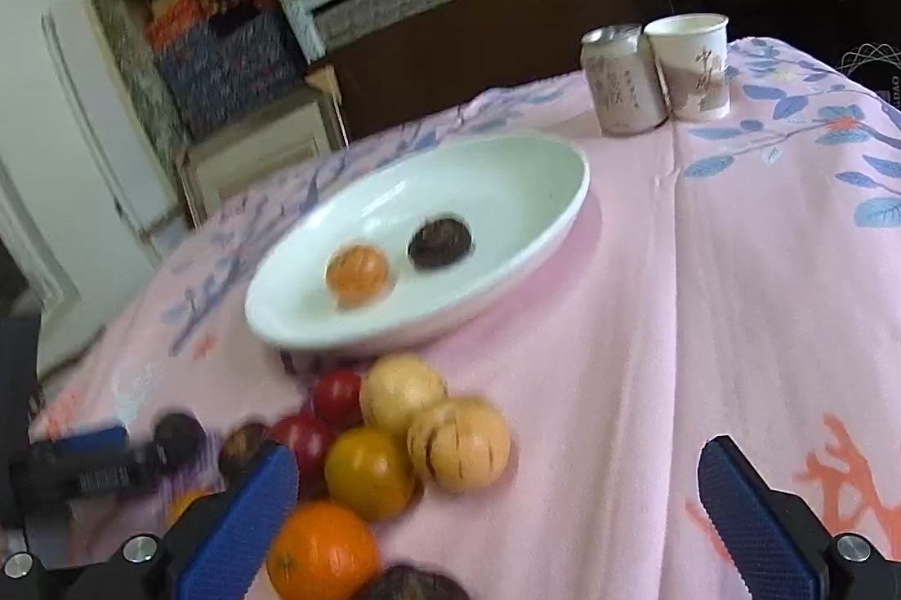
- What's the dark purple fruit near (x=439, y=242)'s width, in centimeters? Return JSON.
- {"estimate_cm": 4.3}
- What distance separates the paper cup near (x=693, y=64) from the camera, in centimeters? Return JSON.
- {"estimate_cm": 35.4}
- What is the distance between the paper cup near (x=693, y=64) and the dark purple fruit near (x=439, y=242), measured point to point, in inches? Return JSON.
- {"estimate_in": 9.9}
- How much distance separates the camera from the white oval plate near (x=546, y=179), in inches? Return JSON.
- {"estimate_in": 14.2}
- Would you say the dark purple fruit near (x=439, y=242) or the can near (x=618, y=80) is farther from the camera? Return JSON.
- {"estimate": "can"}
